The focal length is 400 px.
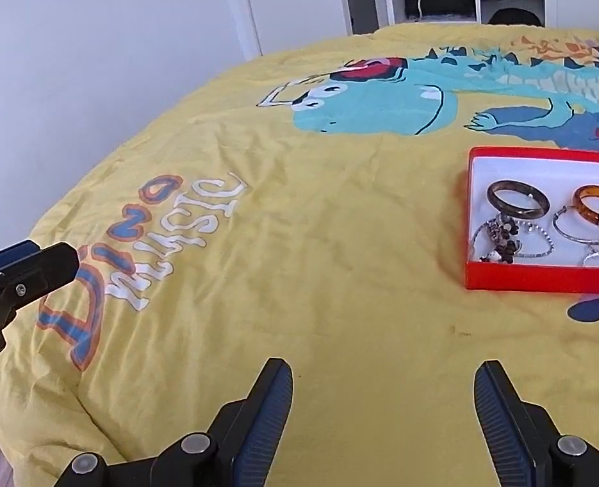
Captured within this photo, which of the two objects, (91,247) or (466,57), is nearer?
(91,247)

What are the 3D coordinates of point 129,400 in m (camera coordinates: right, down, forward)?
(-0.174, 0.147, 0.343)

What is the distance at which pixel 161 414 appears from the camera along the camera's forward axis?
324 mm

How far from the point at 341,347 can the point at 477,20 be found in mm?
1645

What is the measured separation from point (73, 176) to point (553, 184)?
1.756m

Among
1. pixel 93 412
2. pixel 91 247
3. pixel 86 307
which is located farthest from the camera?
pixel 91 247

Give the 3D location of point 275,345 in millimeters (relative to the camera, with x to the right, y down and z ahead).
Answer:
(-24, 91, 352)

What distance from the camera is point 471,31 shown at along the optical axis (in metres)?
1.042

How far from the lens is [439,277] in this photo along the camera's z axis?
36.1 centimetres

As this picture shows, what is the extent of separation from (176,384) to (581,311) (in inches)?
14.80

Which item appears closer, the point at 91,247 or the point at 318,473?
the point at 318,473

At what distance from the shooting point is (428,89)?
0.721 metres

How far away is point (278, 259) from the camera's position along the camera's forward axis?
45.0 centimetres

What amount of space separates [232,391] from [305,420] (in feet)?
0.243

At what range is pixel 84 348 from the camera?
41.0cm

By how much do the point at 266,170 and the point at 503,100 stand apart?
0.440m

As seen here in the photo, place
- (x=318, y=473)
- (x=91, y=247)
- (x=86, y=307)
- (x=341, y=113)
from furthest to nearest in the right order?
(x=341, y=113) → (x=91, y=247) → (x=86, y=307) → (x=318, y=473)

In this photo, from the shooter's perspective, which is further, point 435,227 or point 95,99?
point 95,99

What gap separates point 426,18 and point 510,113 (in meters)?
1.265

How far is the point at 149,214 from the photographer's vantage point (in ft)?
2.003

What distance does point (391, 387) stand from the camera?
0.948ft

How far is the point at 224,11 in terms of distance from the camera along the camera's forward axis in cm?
220.7

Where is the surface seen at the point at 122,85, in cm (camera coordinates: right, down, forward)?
(-90.0, -76.2, 169.4)
